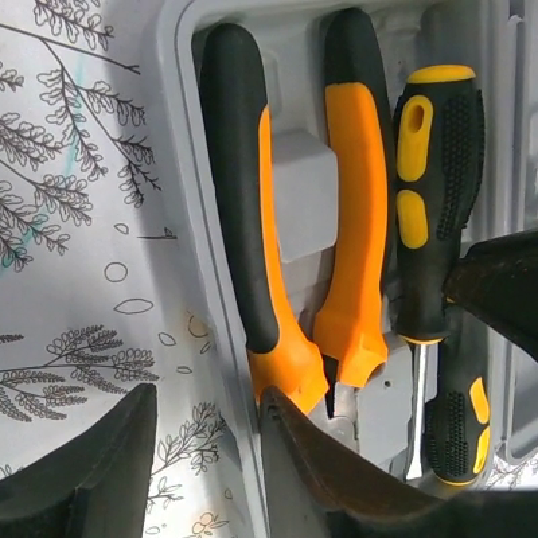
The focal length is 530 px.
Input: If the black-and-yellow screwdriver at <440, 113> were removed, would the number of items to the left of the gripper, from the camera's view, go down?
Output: no
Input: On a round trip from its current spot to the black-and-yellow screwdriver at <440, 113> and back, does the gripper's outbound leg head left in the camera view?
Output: no
